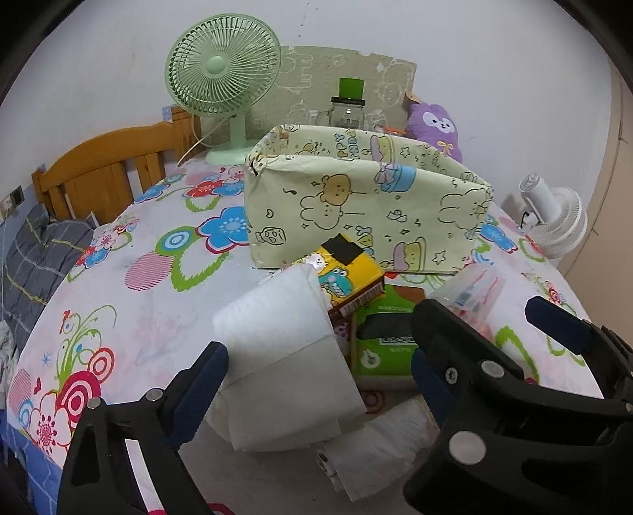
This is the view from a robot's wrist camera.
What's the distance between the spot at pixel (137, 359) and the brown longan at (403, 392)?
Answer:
not in frame
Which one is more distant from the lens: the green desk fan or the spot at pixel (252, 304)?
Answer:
the green desk fan
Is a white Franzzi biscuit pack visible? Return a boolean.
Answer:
false
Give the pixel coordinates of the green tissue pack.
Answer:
(379, 341)
